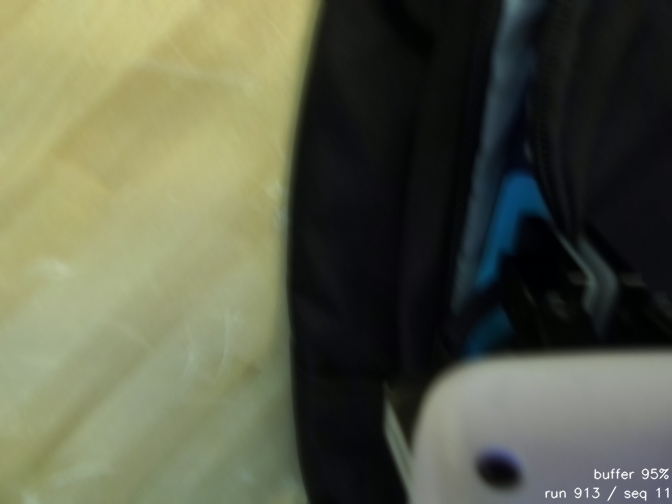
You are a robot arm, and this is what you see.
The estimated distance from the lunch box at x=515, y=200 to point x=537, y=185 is 20 millimeters.
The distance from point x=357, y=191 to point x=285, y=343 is 97 millimeters.
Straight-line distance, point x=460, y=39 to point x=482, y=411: 129 millimeters.
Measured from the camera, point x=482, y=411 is 79 millimeters away.
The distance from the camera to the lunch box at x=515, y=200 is 162 millimeters.
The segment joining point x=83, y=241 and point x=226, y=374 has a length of 99 millimeters.
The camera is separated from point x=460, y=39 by 162 millimeters.
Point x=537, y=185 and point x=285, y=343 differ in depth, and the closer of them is point x=537, y=185.
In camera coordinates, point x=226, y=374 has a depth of 243 millimeters.
